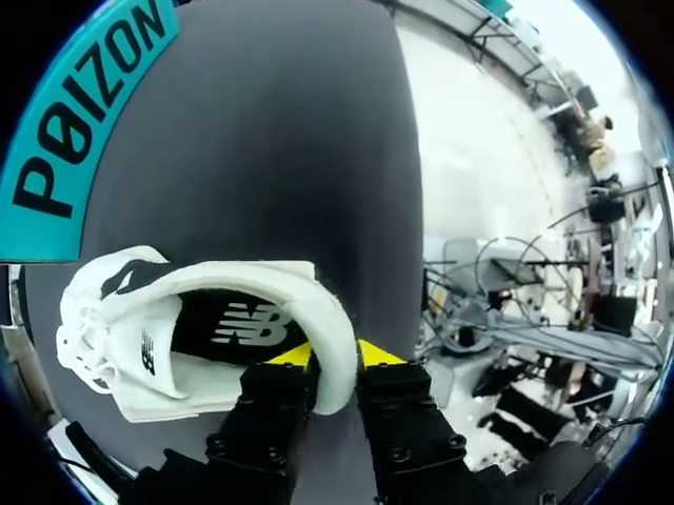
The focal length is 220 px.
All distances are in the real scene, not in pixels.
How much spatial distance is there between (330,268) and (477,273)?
78.3cm

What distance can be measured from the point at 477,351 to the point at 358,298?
1.036 metres

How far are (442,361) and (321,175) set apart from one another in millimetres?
981

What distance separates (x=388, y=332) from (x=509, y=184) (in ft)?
5.885

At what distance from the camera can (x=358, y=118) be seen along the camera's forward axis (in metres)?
0.203

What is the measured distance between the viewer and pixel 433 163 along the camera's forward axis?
1089mm

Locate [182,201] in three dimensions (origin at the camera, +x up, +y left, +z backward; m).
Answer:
(0.051, 0.140, -0.161)

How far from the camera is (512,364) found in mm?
861

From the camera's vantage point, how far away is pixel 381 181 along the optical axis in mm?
205

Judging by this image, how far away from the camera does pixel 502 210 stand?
1233mm

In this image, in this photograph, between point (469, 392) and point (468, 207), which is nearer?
point (469, 392)

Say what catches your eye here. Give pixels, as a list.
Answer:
- white shoe (111, 317)

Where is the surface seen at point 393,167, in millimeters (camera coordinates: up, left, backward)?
(92, -56, -209)

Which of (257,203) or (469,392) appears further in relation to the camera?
(469,392)

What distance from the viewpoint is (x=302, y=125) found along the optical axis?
189 mm

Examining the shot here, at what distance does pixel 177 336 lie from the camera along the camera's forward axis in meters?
0.120

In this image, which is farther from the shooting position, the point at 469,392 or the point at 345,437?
the point at 469,392

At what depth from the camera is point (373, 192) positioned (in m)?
0.202
